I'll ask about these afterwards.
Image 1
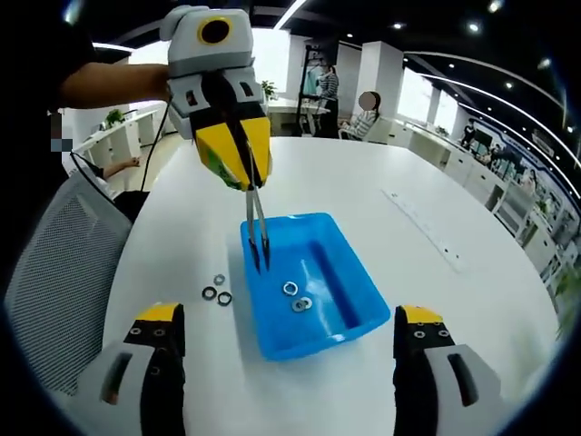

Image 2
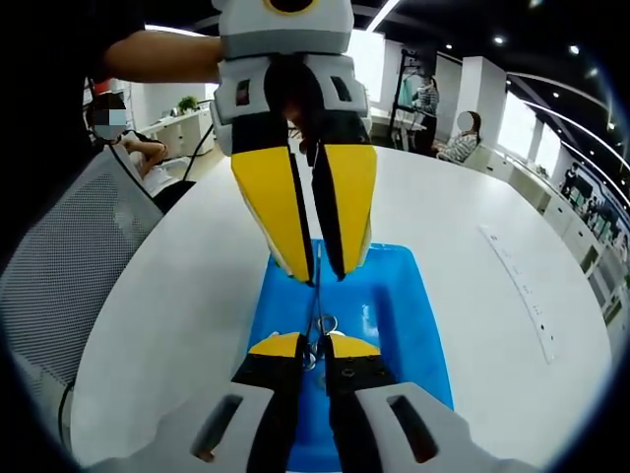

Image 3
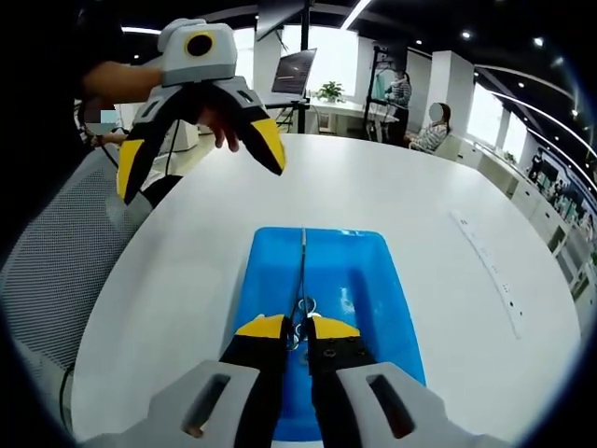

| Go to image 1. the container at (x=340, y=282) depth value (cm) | 23.0 |
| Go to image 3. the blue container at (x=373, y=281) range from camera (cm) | 17.8 |
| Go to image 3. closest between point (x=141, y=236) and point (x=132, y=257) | point (x=132, y=257) |
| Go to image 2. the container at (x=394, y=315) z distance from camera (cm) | 17.4 |
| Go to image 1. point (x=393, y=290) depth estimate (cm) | 23.2 |
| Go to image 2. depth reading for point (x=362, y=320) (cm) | 17.6 |
